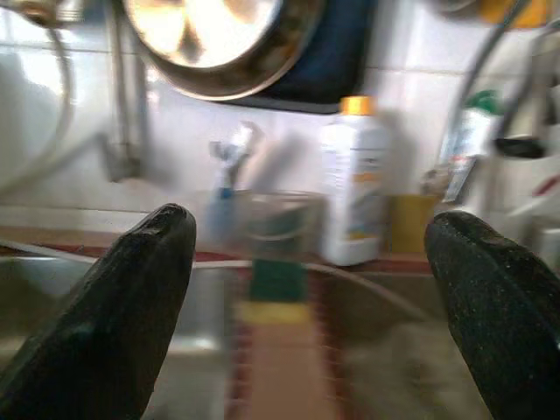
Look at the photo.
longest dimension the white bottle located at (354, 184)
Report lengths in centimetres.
I'd put the white bottle located at (354, 184) at 22.3 centimetres.
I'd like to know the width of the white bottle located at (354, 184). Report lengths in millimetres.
That'd be about 75 millimetres.
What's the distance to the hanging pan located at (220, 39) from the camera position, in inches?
I'd say 16.7 inches.
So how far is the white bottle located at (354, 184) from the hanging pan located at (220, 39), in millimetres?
Straight line: 241 millimetres.
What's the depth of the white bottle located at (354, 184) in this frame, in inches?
Approximately 17.7 inches.
